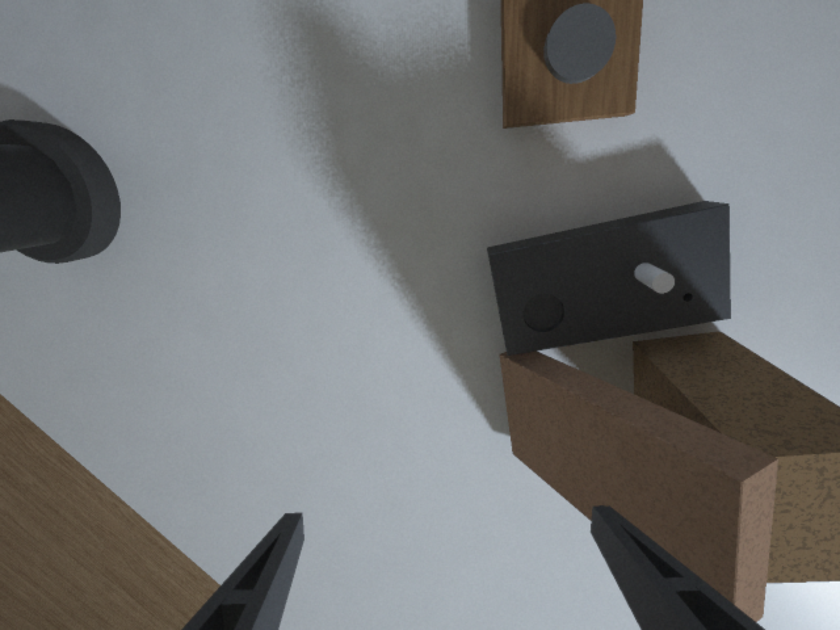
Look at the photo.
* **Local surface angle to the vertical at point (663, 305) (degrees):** 90 degrees
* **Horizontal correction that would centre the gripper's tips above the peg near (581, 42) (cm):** 15.7cm
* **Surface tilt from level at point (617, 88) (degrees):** 0 degrees
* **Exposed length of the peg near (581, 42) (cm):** 0.9cm
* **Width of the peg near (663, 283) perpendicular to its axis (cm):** 1.1cm
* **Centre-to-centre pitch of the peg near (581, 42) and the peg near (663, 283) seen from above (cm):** 12.4cm
